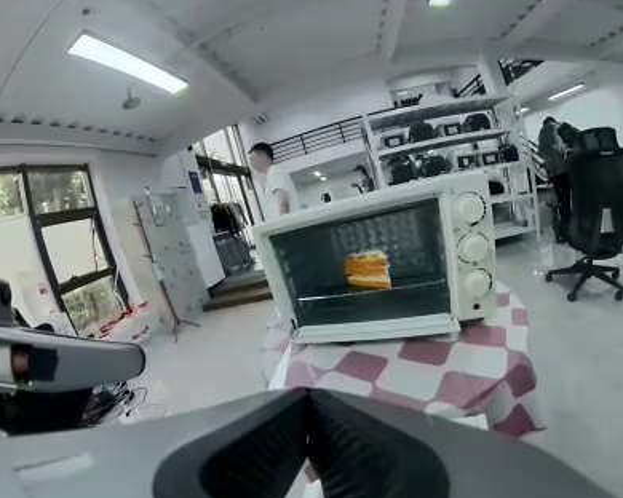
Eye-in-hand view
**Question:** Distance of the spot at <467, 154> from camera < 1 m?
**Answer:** Nope

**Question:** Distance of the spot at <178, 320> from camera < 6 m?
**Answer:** Yep

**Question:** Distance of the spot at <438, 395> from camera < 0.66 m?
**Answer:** Yep

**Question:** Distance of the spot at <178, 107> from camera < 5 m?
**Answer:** Yep

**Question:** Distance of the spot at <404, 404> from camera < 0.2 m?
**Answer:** Nope

